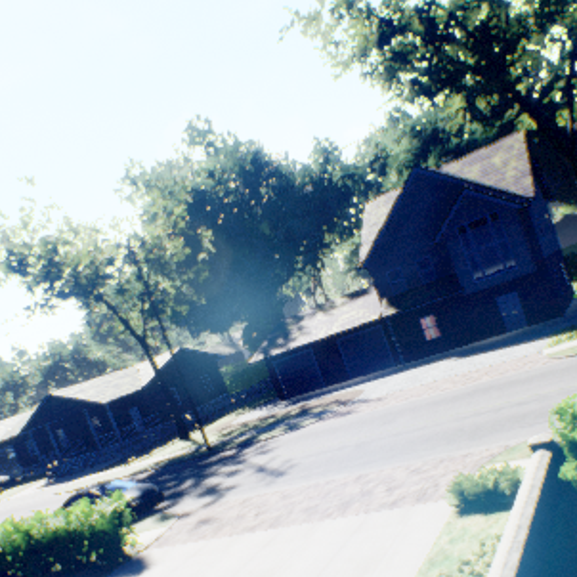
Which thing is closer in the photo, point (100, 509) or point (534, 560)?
point (534, 560)

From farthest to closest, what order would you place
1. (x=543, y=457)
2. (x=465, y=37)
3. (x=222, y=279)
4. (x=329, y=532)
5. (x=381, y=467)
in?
(x=222, y=279)
(x=465, y=37)
(x=381, y=467)
(x=329, y=532)
(x=543, y=457)

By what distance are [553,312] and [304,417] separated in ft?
52.1

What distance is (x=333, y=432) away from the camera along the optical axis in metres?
25.2

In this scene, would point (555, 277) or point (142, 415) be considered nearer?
point (555, 277)

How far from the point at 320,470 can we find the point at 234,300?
49589 mm

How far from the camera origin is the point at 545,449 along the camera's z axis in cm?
1151

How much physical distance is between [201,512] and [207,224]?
169 feet

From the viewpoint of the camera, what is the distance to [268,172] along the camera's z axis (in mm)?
71424

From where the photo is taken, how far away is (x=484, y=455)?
15001mm

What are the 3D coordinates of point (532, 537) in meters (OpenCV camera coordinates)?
(3.65, 3.75, 8.67)

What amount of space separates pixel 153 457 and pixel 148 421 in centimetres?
1073

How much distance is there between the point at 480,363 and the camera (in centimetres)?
2929

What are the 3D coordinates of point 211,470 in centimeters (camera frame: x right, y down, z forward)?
(-350, 835, 2672)

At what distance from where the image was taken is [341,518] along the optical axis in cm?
1409

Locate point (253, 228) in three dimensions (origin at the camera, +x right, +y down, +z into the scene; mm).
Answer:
(-3929, -6156, 70255)

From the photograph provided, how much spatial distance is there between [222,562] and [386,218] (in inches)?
1124

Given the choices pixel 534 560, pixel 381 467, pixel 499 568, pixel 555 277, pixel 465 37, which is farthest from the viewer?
pixel 555 277

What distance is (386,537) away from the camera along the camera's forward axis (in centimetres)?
1193

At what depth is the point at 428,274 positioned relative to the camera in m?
49.0

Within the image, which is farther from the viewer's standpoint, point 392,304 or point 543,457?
point 392,304

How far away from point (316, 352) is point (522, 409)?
25484 mm

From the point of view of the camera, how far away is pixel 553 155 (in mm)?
66418
